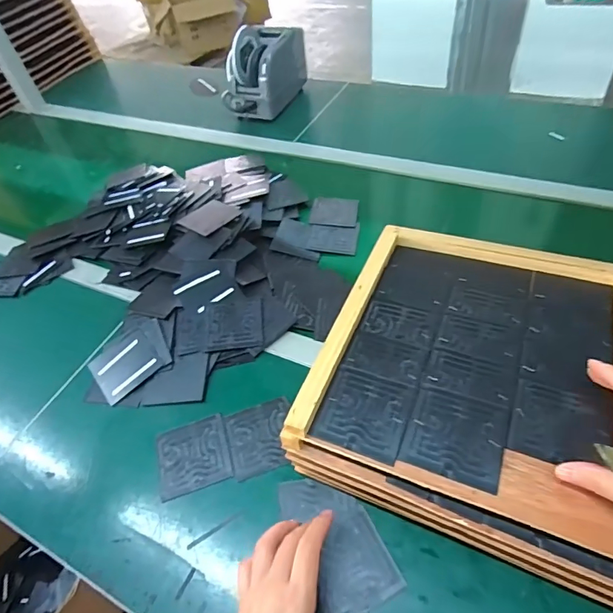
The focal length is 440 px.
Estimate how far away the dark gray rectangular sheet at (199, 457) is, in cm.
49.6
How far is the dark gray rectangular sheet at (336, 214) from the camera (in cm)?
75.7
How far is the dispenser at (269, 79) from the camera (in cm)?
101.2
